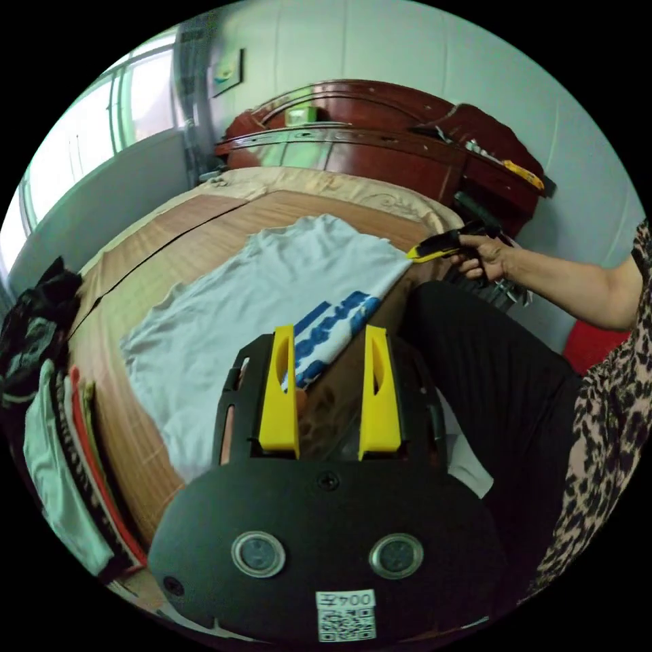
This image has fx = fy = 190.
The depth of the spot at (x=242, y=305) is 367 mm.
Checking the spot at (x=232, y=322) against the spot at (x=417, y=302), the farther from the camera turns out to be the spot at (x=417, y=302).
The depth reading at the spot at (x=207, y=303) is 380 mm.
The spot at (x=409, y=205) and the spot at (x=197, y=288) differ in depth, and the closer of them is the spot at (x=197, y=288).
